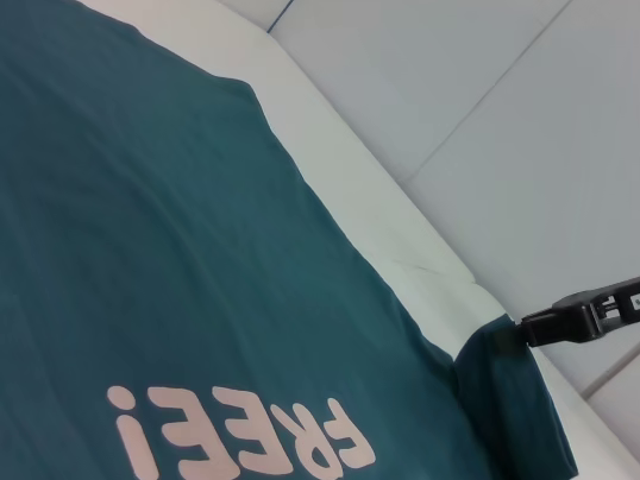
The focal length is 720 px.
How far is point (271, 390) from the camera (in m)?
0.40
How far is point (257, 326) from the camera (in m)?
0.45
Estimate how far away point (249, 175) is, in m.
0.63
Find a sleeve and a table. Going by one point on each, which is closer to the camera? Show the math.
Sleeve: at (513, 416), depth ≈ 52.9 cm
Table: at (381, 238), depth ≈ 77.6 cm
Depths: 52.9 < 77.6
Closer: sleeve
